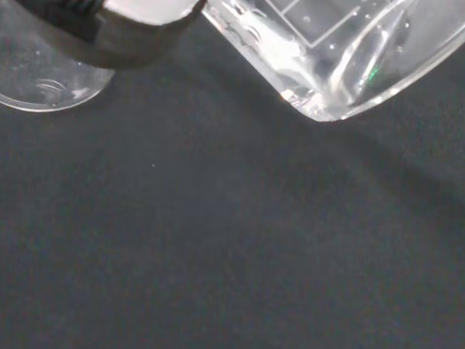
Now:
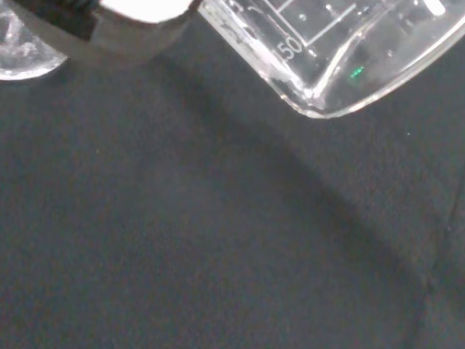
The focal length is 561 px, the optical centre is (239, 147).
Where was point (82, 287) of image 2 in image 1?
[155, 304]
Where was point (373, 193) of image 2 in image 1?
out of view
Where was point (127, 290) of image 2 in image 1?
[204, 302]
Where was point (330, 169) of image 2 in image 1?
[412, 146]
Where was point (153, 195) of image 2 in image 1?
[216, 201]
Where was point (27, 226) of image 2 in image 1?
[91, 248]
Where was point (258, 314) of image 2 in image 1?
[356, 313]
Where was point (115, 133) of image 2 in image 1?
[167, 145]
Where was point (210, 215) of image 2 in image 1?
[282, 212]
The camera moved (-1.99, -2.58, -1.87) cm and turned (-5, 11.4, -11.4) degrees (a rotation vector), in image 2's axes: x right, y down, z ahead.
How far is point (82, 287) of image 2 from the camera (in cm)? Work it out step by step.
Same point in image 1: (155, 304)
Lens distortion: small
Corrected for the turn = (155, 304) rotated by (5, -11.4, 11.4) degrees = (13, 228)
Shift in x = 13 - 82 = -69 px
Pixels from centre = 13 - 239 = -226 px
Depth = (focal length · move right - pixels from centre · move ahead) / shift = (561 · (-1.99) - (-226) · (-1.87)) / (-69) = (-1116.39 - 422.62) / (-69) = -1539.01 / (-69) = 22.3 cm
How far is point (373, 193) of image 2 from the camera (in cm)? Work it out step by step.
Same point in image 1: out of view, so can't triangulate
Depth ≈ 31.7 cm
